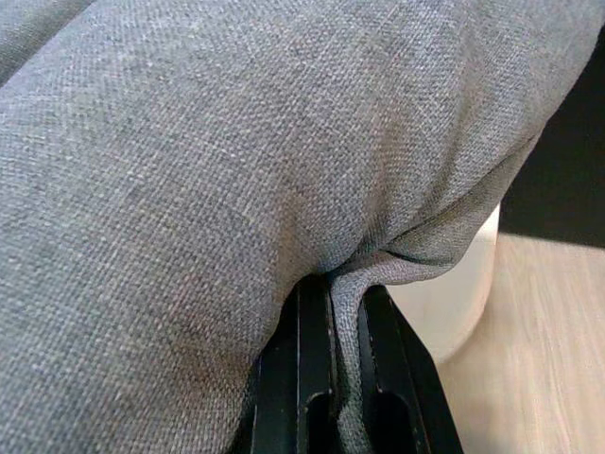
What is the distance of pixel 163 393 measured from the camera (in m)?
0.058

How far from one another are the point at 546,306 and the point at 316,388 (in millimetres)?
609

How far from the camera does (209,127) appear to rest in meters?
0.059

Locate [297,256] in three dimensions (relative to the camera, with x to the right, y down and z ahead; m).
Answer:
(-0.001, 0.006, 0.070)

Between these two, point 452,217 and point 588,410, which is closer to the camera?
point 452,217

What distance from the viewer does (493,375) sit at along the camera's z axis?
50.3cm

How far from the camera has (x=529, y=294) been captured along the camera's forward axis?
1.812 feet

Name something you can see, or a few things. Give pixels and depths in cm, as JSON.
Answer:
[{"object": "cloth", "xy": [283, 171], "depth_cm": 6.1}]

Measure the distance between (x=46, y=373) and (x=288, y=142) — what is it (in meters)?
0.048

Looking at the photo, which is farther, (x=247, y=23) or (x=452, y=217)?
(x=452, y=217)

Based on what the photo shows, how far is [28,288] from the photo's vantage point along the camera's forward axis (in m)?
0.053

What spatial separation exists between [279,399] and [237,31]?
0.061 meters

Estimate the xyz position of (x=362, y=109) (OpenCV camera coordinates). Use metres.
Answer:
(0.010, -0.020, 0.067)

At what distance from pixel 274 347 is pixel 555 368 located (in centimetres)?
60.4

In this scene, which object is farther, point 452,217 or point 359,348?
point 452,217

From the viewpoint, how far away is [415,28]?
2.87 inches

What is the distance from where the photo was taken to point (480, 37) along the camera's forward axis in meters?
0.084

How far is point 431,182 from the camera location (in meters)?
0.080
